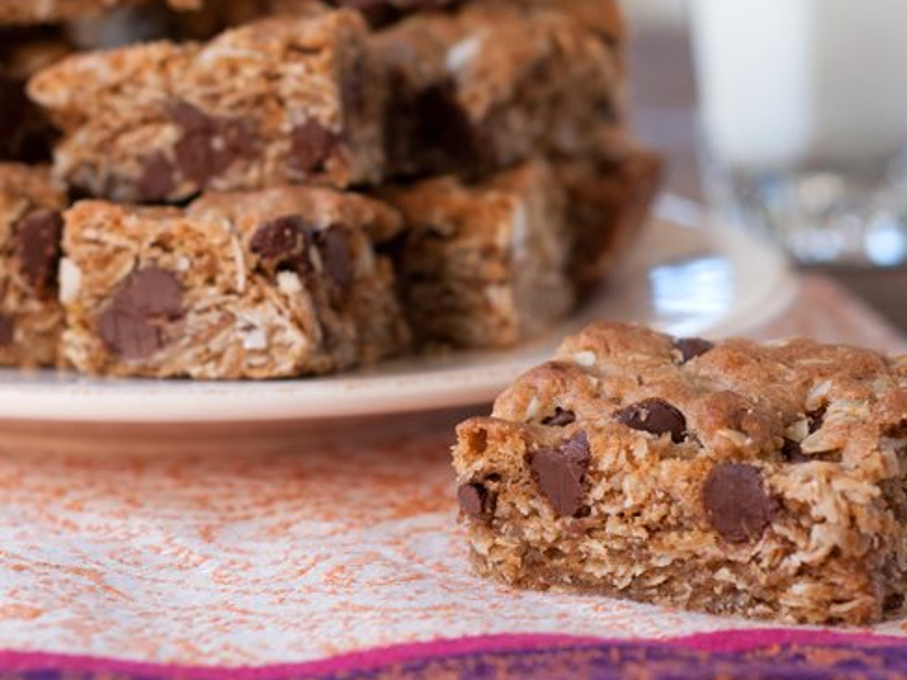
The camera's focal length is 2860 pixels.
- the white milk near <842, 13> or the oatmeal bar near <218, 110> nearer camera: oatmeal bar
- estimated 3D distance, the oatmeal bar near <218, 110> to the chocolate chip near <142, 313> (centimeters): 3.6
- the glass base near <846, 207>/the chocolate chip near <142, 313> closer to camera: chocolate chip
